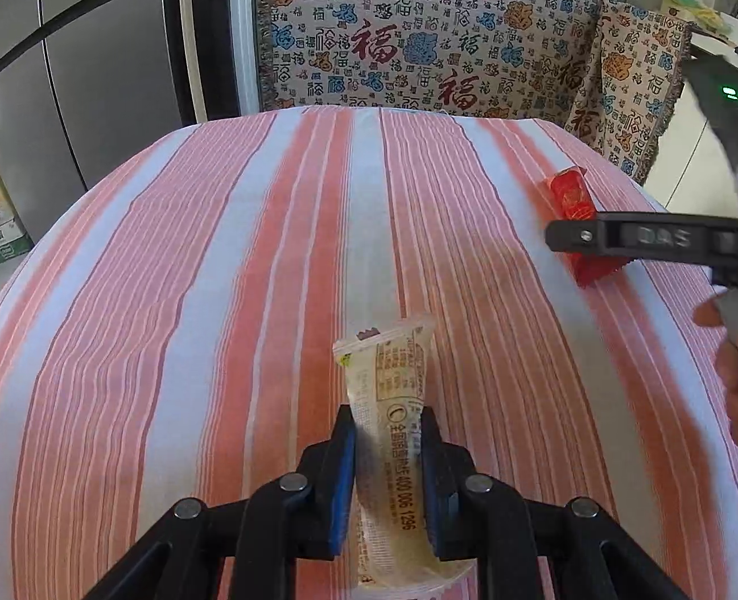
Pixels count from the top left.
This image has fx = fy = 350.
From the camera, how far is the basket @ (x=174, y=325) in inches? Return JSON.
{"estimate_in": null}
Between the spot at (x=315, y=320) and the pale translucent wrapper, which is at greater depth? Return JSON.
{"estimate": "spot at (x=315, y=320)"}
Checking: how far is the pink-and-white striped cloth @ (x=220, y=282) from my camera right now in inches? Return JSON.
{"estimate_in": 6.1}
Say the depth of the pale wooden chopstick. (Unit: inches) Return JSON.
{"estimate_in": null}
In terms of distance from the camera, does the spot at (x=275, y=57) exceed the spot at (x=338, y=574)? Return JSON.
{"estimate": true}
